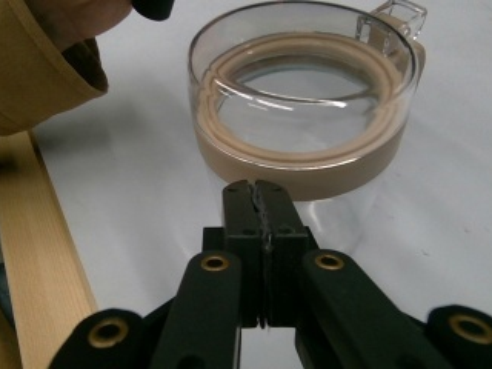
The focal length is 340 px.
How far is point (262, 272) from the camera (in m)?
0.078
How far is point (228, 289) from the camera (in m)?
0.062
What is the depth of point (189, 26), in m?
0.341
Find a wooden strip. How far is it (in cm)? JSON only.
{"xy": [53, 302], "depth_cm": 18.9}
